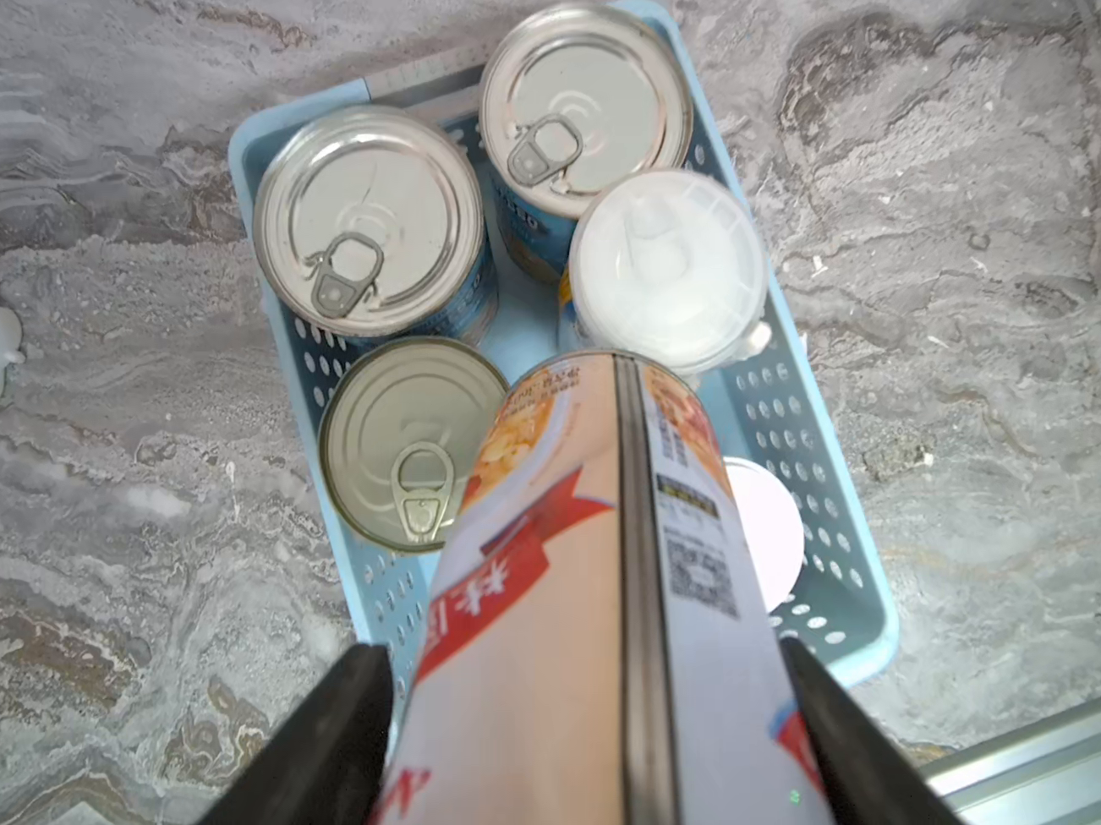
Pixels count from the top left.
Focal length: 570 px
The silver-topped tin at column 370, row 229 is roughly 0.081 meters across.
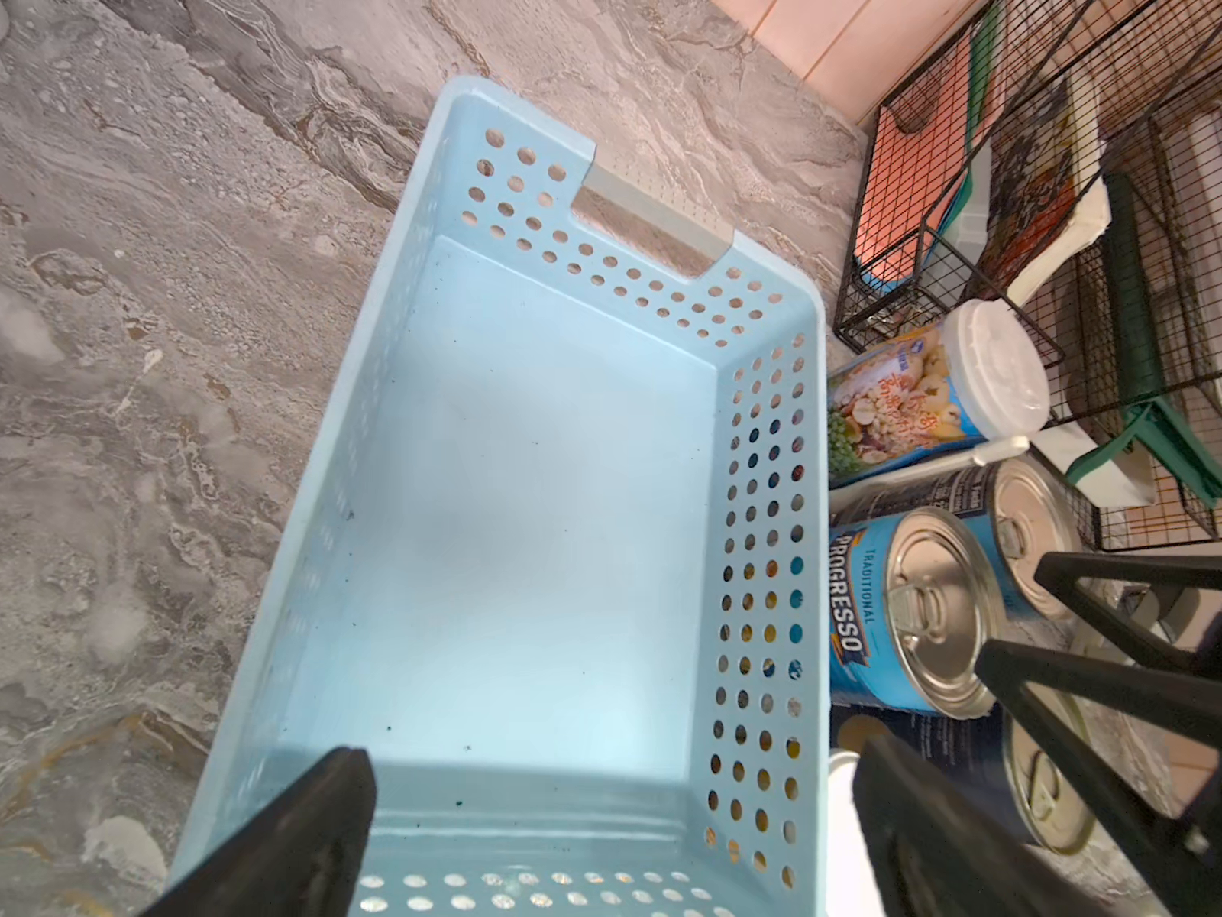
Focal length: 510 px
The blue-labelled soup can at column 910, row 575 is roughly 0.081 meters across.
